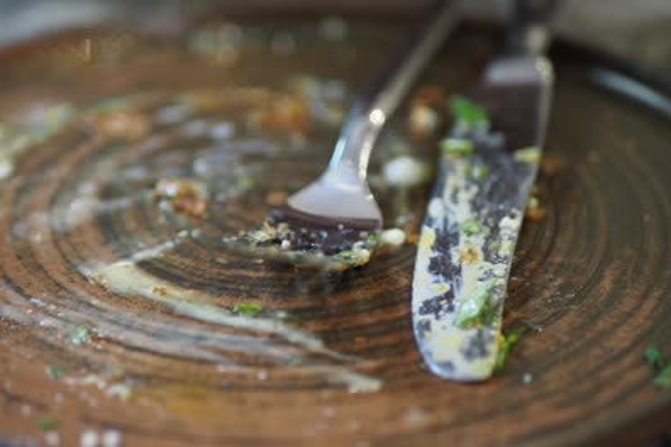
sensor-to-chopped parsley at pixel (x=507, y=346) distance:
10.5 inches.
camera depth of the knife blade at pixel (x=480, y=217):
11.9 inches.
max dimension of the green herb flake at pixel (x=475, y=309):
0.5 inches.
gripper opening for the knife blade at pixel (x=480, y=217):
0.9 inches.
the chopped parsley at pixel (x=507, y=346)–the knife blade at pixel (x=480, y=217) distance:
1.7 inches.
